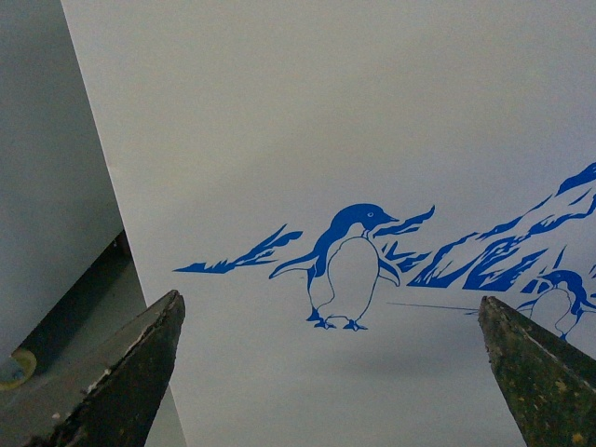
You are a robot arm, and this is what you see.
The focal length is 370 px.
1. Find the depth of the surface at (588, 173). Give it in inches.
9.7 inches
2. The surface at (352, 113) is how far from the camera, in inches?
9.2 inches
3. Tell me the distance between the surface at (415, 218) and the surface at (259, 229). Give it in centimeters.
11.7 centimeters
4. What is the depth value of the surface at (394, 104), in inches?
9.1 inches
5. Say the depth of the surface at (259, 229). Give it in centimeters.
28.5 centimeters
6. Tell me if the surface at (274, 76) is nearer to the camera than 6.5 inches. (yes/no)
no
